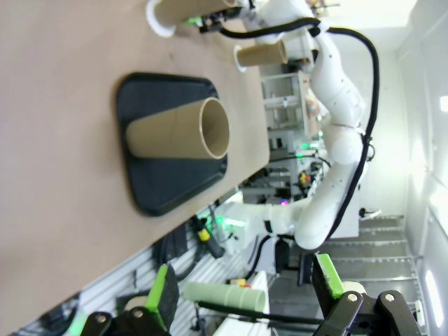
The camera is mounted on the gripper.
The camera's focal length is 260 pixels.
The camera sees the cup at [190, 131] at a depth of 12.7 in.
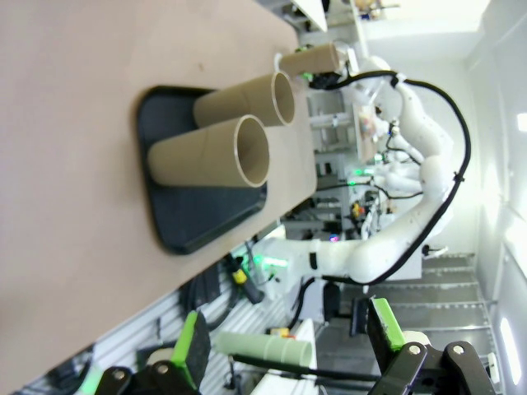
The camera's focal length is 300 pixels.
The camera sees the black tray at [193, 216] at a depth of 19.2 in.
